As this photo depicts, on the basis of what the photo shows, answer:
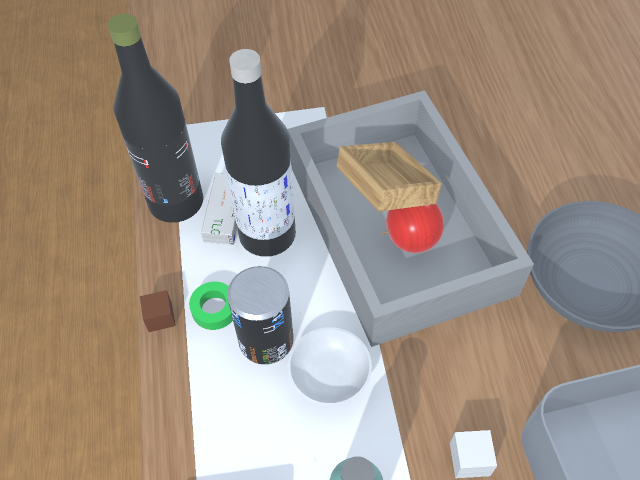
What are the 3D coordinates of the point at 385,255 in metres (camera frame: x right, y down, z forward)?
(0.085, 0.020, 0.921)

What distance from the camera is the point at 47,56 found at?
7.796 ft

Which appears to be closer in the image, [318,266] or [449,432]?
[449,432]

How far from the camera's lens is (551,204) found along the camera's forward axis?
96.7 centimetres

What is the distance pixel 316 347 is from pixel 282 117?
381 millimetres

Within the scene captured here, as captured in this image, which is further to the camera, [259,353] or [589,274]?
[589,274]

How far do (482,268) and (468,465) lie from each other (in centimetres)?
26.6

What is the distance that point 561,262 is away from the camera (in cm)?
91.1

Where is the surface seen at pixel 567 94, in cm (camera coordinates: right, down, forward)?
(37.5, -22.0, 108.0)

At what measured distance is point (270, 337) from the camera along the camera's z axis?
2.564ft

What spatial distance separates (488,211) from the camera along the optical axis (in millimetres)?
871

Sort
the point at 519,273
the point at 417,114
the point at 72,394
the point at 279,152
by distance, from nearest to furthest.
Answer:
the point at 279,152 < the point at 519,273 < the point at 417,114 < the point at 72,394

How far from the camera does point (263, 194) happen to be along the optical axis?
0.815 m

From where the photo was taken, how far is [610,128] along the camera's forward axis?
1.042 m

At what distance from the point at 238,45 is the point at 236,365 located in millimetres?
555

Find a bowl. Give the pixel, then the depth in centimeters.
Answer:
(329, 366), 83.6 centimeters

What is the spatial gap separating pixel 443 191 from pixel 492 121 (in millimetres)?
157

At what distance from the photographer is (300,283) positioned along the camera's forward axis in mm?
903
